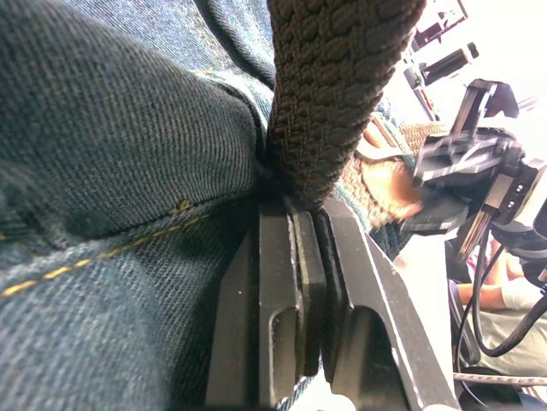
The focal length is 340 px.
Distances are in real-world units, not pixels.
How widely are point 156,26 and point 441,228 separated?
15.5cm

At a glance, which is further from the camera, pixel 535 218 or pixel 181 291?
pixel 535 218

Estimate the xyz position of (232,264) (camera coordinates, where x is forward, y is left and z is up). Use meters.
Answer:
(0.068, 0.008, -0.012)

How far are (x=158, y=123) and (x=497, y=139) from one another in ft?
0.576

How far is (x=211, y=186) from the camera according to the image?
7.8cm

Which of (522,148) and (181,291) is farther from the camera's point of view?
(522,148)

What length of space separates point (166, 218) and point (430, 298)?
0.239m

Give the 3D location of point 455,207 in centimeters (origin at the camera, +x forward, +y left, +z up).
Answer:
(16.8, -9.4, -0.3)

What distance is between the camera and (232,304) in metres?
0.060

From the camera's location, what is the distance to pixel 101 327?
58 millimetres

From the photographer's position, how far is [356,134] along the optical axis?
0.061m

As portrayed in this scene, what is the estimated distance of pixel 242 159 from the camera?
0.265 feet

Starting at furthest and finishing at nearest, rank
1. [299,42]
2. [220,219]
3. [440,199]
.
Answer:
1. [440,199]
2. [220,219]
3. [299,42]

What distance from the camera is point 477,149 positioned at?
0.158 m

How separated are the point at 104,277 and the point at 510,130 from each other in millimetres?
206

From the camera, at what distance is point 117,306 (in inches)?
2.41

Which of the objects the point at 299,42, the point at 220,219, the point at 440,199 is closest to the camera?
the point at 299,42

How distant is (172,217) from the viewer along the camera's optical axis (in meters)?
0.075

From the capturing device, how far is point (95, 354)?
56 mm

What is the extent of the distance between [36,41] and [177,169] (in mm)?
31

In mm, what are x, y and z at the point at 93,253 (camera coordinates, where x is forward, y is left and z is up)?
(60, 32, -9)

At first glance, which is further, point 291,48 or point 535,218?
point 535,218
